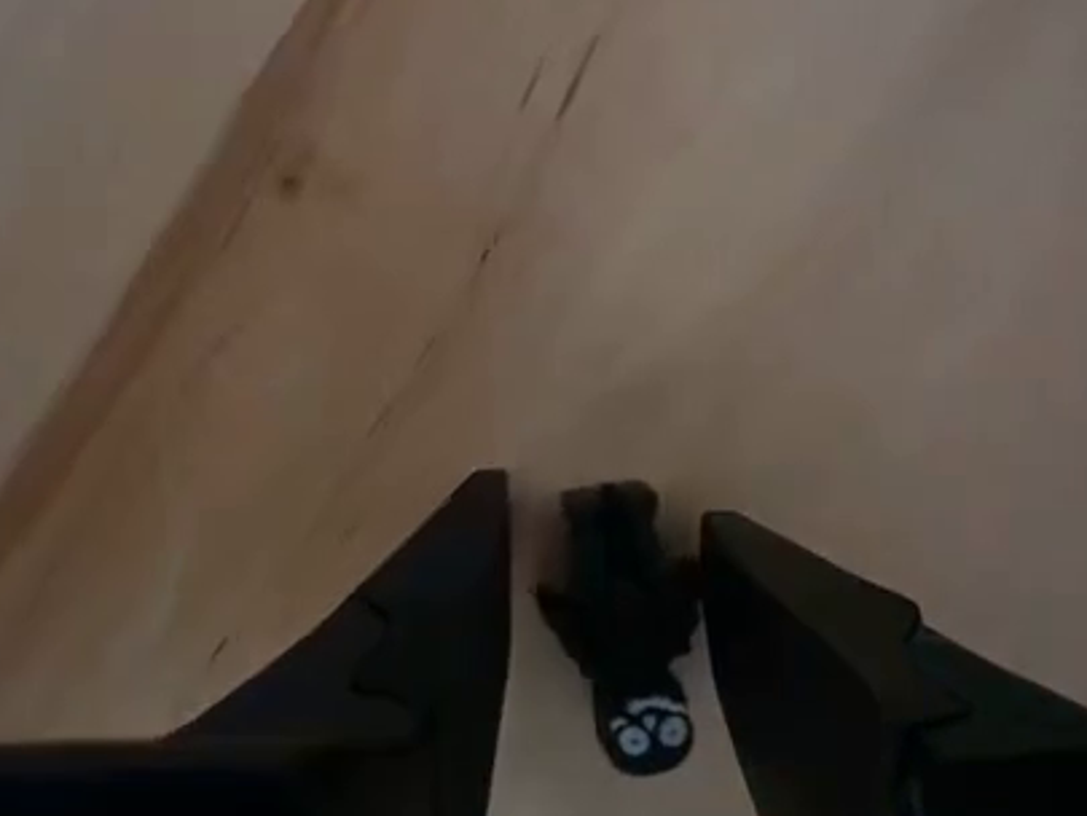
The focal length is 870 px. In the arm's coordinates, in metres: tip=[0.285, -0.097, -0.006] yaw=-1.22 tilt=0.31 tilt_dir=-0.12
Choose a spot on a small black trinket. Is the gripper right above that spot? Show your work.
Small black trinket: at (615, 629)
Where the gripper would land: (624, 548)
Error right in the image ~ -0.002 m
Error up in the image ~ -0.010 m
Image right, in the arm's axes = (cos(yaw), sin(yaw)) = (cos(-1.22), sin(-1.22)) = (0.344, -0.939)
Image up, in the arm's axes = (-sin(yaw), cos(yaw)) = (0.939, 0.344)
Move = error right * image right + error up * image up = -0.002 * (0.344, -0.939) + (-0.010) * (0.939, 0.344) = (-0.010, -0.002) m
Target = tip + move = (0.285, -0.097) + (-0.010, -0.002) = (0.275, -0.099) m
Distance to move = sqrt((-0.010)**2 + (-0.002)**2) = 0.010 m
Lined up (within 0.02 m)? 0.010 < 0.02, so yes
